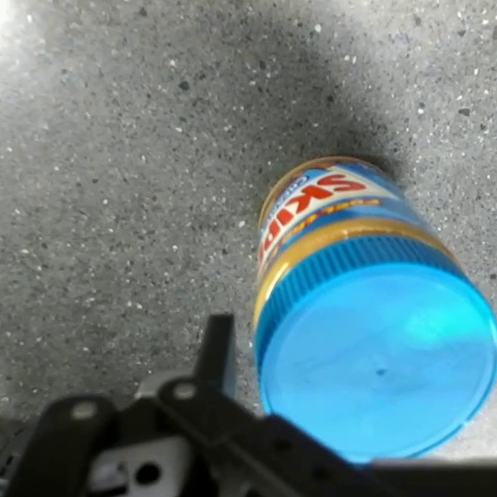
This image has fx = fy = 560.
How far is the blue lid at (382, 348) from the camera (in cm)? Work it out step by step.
Physical span ≈ 7.0 cm
Endpoints: (278, 285), (479, 407)
Apparent span = √((479 − 278)² + (407 − 285)²) = 235 px
Distance from the camera = focal length × physical span / apparent span = 560 × 7.0 / 235 = 16.7 cm
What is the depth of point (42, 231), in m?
0.278
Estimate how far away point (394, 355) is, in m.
0.157
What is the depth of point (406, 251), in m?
0.152
